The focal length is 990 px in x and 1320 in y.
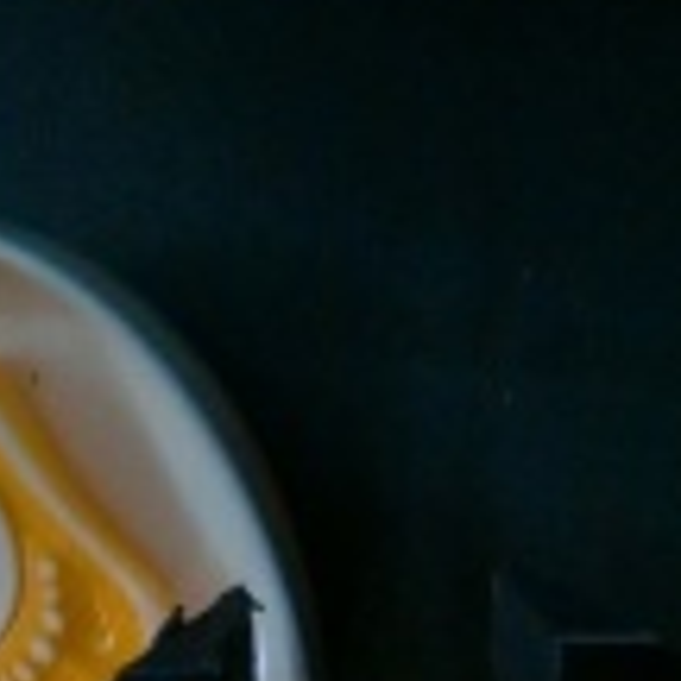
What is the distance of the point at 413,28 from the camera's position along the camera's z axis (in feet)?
0.578

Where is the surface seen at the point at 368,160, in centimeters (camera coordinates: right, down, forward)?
(0.5, -2.3, 17.7)

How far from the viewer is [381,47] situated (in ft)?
0.579

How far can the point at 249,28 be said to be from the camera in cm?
17.8

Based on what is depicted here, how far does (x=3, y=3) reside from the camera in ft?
0.597

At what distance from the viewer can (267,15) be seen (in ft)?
0.584

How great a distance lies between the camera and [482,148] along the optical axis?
6.91 inches

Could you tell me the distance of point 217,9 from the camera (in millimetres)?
179

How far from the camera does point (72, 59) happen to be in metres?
0.181

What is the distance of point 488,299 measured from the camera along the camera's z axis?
176mm
